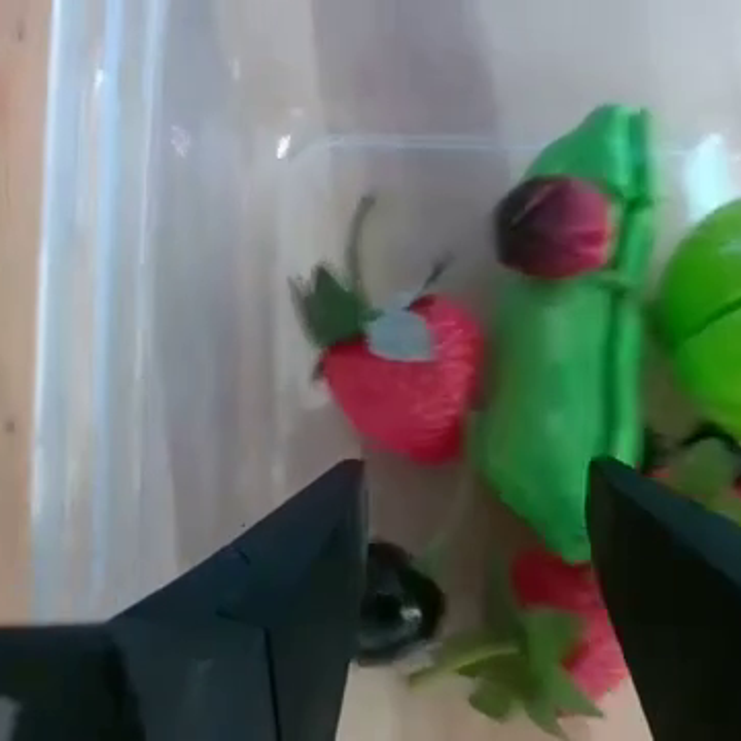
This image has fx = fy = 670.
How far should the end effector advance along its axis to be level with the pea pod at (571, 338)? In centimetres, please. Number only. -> 2.4
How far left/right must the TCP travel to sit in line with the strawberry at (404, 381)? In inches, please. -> 0.5 to the left
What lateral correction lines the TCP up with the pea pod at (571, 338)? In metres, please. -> 0.017 to the right
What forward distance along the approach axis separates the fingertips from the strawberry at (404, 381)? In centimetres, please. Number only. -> 2.0
